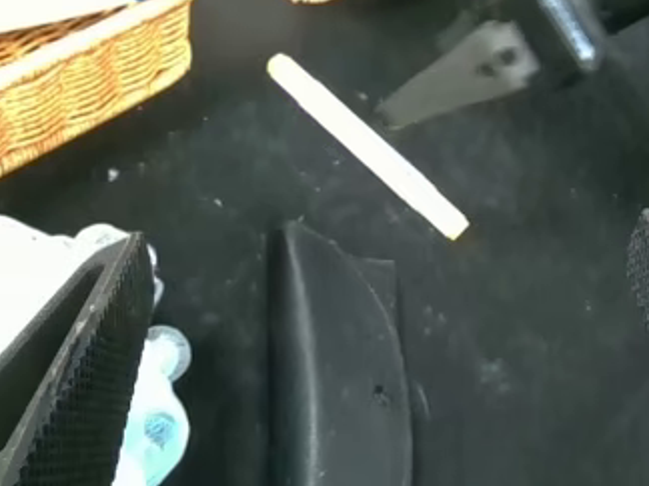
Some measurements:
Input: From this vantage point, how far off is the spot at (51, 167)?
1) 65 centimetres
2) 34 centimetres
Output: 2
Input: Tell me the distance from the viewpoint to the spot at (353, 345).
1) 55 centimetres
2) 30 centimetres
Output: 2
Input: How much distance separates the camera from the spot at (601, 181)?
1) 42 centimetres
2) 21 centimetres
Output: 1
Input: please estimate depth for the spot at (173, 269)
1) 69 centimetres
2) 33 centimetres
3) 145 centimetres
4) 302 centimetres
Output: 2
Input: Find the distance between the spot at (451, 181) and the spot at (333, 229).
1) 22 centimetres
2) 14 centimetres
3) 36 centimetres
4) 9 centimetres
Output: 4
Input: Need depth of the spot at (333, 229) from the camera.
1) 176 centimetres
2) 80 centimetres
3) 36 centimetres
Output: 3
